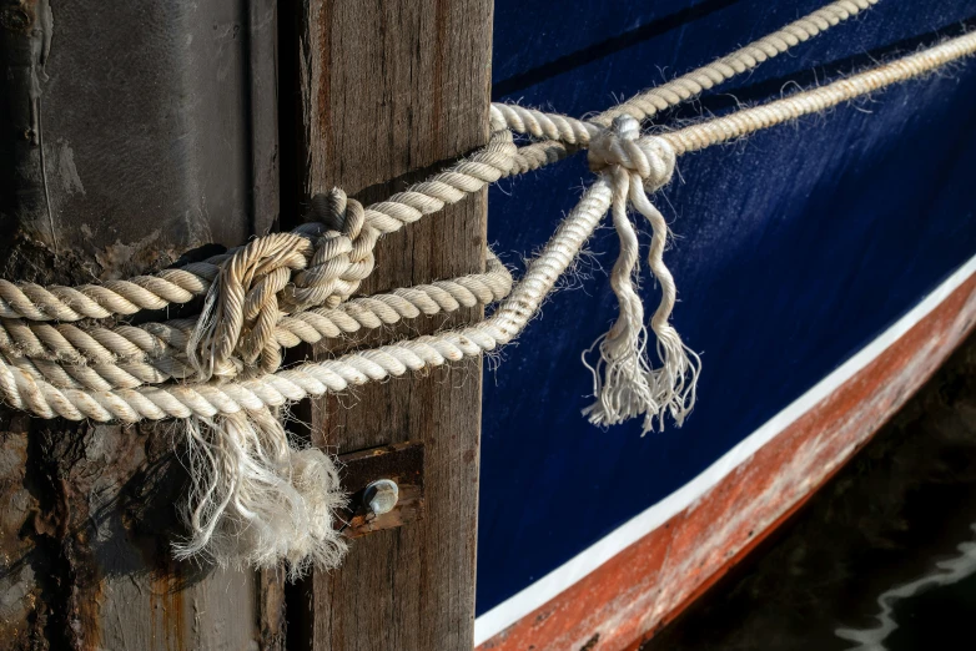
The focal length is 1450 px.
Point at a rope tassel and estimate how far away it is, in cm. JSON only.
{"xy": [630, 331], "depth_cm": 146.9}
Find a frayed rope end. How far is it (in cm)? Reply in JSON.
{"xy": [260, 496], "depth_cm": 125.2}
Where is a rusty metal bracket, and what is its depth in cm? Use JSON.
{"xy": [375, 470], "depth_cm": 135.3}
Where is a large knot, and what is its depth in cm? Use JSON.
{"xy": [280, 287], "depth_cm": 117.7}
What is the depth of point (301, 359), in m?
1.272
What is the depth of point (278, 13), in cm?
120.8
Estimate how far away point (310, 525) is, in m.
1.275
